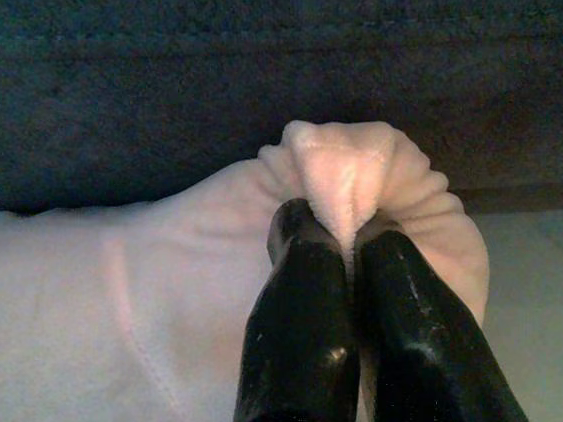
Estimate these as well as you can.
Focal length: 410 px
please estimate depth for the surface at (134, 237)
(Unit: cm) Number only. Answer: 13.0
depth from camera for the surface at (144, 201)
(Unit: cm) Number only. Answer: 14.0
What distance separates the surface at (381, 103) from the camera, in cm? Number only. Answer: 9.8
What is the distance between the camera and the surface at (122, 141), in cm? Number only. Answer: 11.9
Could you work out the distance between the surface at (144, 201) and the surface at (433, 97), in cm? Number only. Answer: 9.8
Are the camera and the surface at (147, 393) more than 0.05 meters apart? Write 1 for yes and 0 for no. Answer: 1
